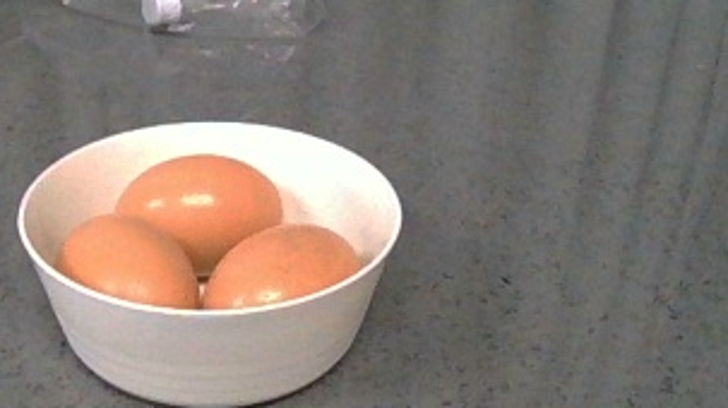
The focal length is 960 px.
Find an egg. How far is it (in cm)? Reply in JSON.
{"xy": [294, 260], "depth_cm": 27.9}
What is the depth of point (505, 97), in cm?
50.1
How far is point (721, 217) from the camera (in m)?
0.39
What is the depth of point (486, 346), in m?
0.31
